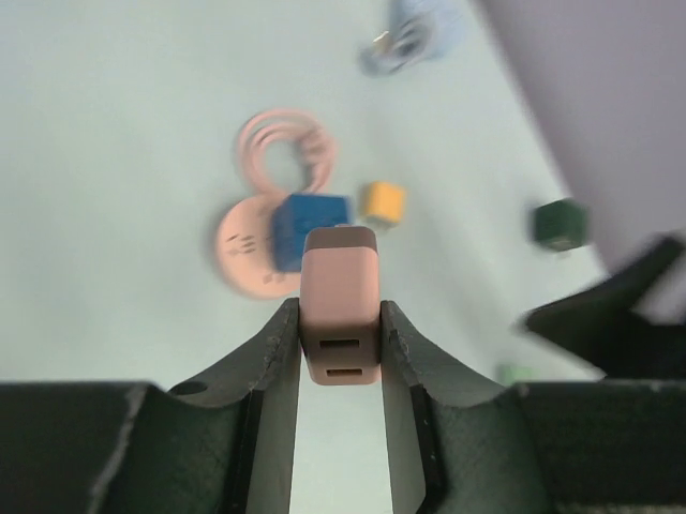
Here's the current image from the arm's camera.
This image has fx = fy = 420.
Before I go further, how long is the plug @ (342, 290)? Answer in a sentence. The real-world length of the plug @ (342, 290) comes to approximately 5.5cm.
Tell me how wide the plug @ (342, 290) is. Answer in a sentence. The real width of the plug @ (342, 290) is roughly 2.5cm.
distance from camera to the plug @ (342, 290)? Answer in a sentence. Seen from the camera, the plug @ (342, 290) lies at a depth of 13.2cm.
